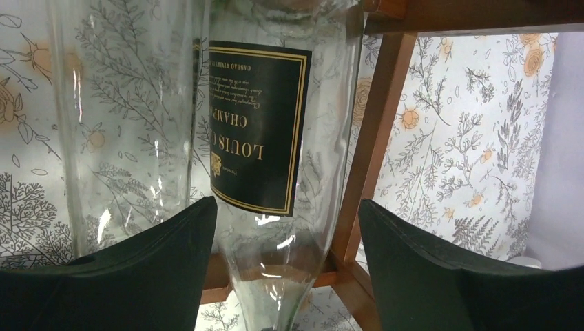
**Estimate the straight-line distance from the gripper tips to the wine bottle at (301, 106). Give it in m. Roughly is fine.**
0.05 m

**On which side, left or right, of the fingers is the black label at (258, 74)?**
Left

**camera to the black label at (258, 74) distance pls
Give it in m. Roughly is fine.**
0.14 m

